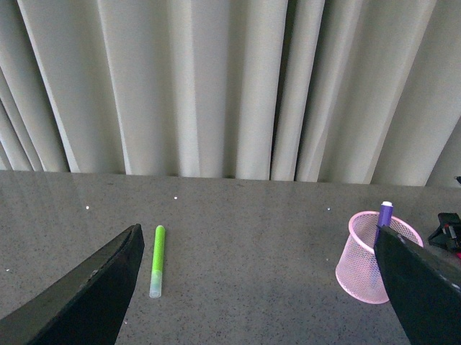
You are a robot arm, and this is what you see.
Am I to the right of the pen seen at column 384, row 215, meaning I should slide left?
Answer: no
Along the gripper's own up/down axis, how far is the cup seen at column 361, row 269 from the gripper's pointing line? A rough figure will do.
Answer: down: 23 cm
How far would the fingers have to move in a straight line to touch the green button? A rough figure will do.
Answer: not visible
